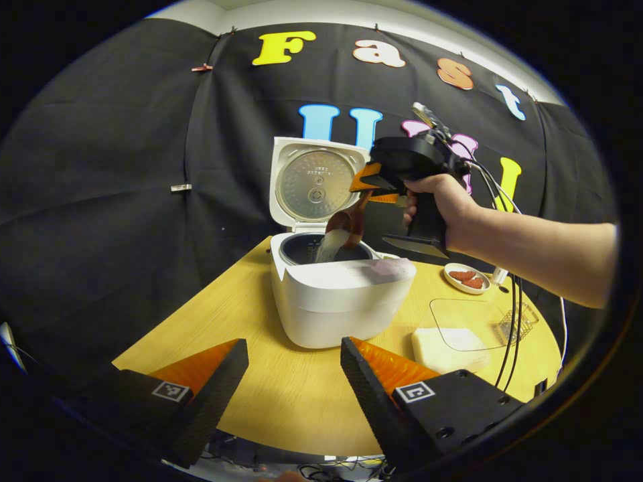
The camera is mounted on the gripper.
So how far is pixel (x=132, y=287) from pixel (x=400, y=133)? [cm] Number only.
129.4
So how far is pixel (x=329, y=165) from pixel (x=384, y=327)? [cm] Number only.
42.8
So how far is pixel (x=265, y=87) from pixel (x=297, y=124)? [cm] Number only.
27.6
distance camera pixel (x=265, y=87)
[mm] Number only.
693
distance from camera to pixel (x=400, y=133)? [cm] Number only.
73.1
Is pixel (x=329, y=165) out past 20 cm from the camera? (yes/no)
Yes.
